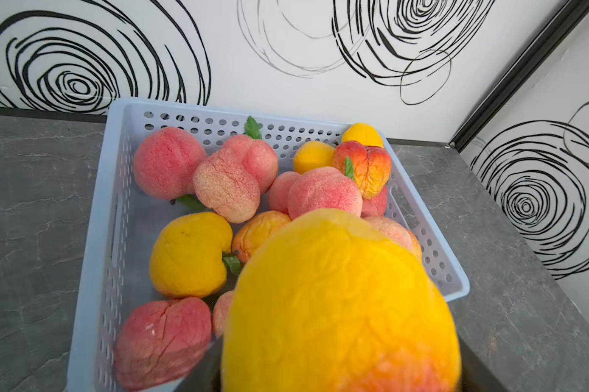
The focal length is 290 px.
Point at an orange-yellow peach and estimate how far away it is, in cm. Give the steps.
Location: (371, 159)
Edge pixels: (344, 142), (384, 185)
Size in the image = sqrt((384 - 344)^2 + (185 - 142)^2) = 59 px
Physical size ≈ 6.6 cm
Distance from the camera = focal length * physical size / size in the image = 290 * 6.6 / 59 = 32.4 cm
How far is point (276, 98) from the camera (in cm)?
48.2
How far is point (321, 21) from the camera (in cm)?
42.3
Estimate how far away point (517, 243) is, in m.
0.566
